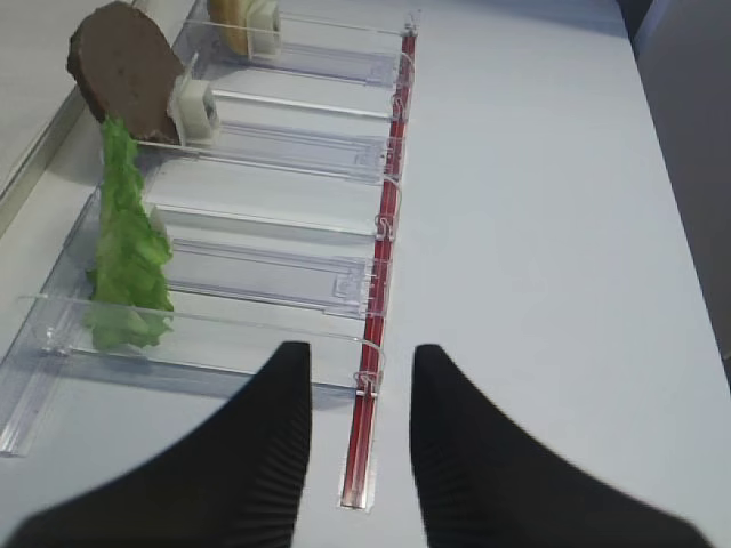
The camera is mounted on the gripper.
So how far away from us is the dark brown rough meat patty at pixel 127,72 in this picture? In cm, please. 34.4 centimeters
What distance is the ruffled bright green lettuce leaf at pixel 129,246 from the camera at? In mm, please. 253 millimeters
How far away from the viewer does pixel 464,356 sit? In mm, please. 312 millimeters
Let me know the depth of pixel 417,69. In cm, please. 46.4 centimeters
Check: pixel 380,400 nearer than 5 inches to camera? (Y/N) N
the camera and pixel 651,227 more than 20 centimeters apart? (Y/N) Y
